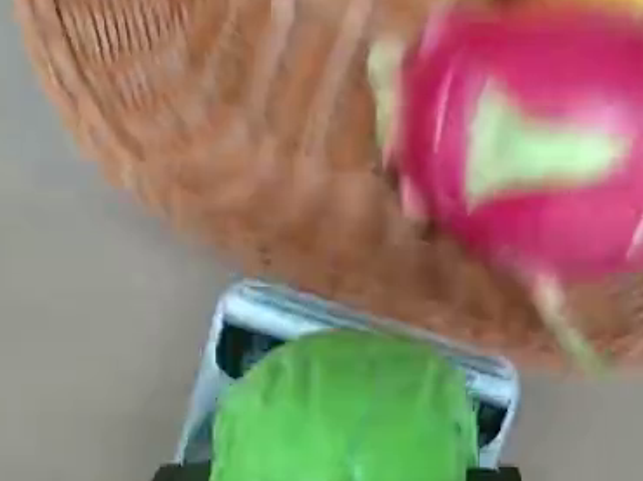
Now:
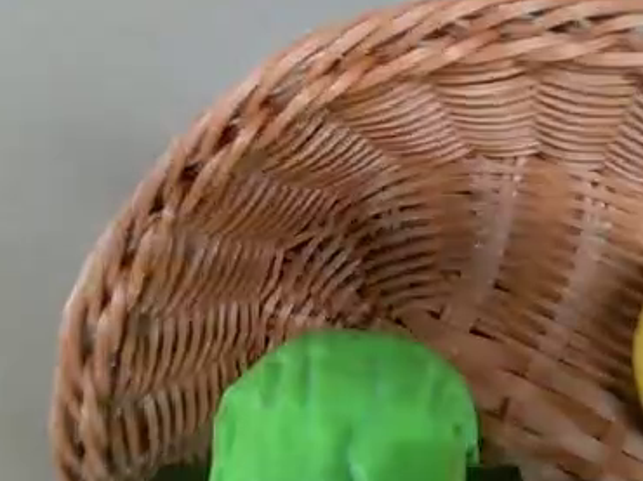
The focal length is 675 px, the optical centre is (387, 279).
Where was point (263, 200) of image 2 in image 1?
out of view
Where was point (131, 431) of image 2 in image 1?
out of view
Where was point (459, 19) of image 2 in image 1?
out of view
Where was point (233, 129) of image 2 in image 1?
out of view
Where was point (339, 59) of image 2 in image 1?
out of view
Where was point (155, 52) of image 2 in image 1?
out of view
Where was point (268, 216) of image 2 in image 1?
out of view
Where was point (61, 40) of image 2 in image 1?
out of view
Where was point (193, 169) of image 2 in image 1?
out of view
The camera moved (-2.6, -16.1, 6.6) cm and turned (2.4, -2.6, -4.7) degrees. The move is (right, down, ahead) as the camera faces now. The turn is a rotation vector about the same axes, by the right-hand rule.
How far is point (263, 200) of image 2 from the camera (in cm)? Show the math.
Match in image 1: out of view, so can't triangulate
Estimated depth: about 18.7 cm
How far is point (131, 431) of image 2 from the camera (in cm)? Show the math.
Match in image 1: out of view, so can't triangulate
Estimated depth: about 18.8 cm
